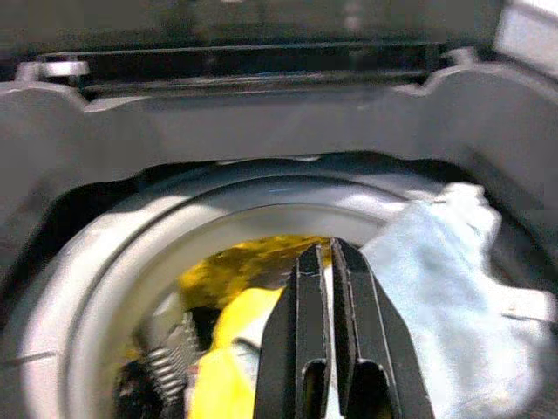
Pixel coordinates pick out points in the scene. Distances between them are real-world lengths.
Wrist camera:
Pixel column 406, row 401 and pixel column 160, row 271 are 0.375 meters apart.
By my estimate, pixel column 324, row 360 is 0.070 meters from the camera.
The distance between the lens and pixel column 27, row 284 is 0.293 meters.
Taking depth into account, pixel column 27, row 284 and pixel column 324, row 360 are 0.314 meters apart.
